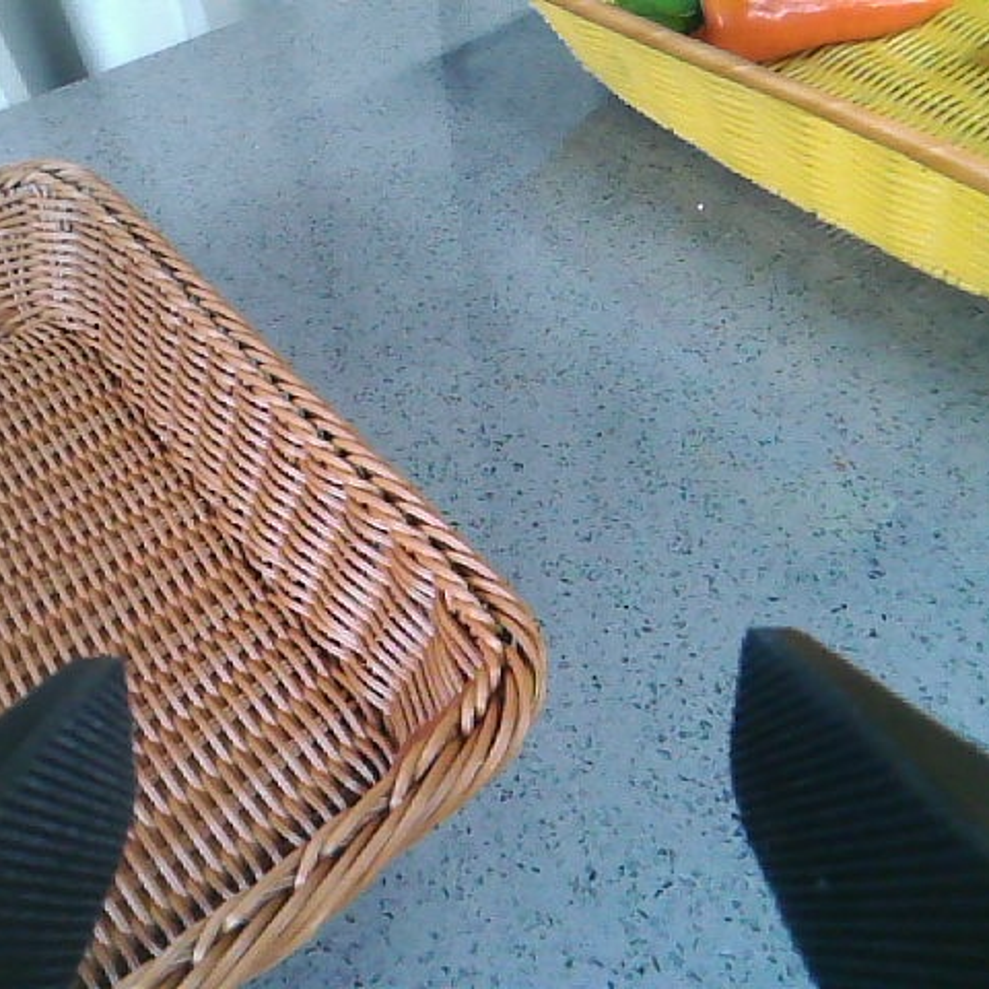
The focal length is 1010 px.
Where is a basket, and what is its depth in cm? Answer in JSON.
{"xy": [60, 462], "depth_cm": 37.9}
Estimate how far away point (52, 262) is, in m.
0.425
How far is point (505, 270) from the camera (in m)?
0.448
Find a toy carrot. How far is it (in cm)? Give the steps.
Position in the image: (761, 40)
Edges: (703, 30), (903, 30)
Size in pixels = 903 − 703 = 200 px
True size ≈ 9.9 cm
Depth = focal length × true size ÷ size in pixels = 1010 × 9.9 ÷ 200 = 50.0 cm
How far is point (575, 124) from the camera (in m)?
0.524
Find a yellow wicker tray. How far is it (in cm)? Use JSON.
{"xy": [907, 134], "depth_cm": 35.0}
